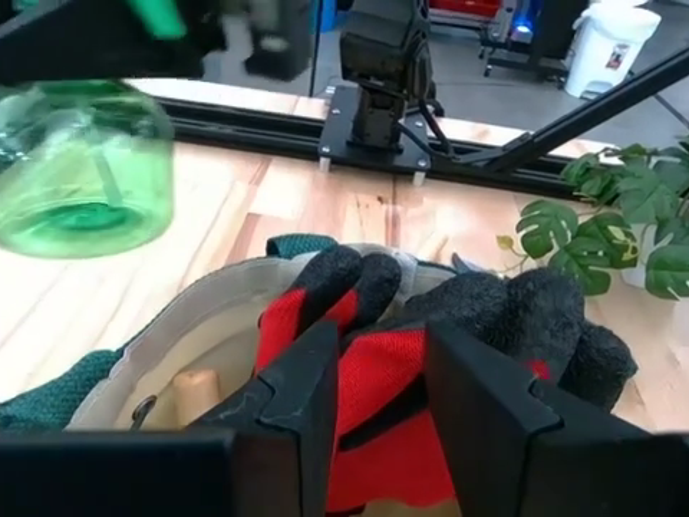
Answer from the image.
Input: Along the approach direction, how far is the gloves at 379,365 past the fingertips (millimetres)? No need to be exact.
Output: Around 5mm
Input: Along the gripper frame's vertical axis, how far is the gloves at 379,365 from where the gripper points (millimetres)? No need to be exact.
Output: 9mm down
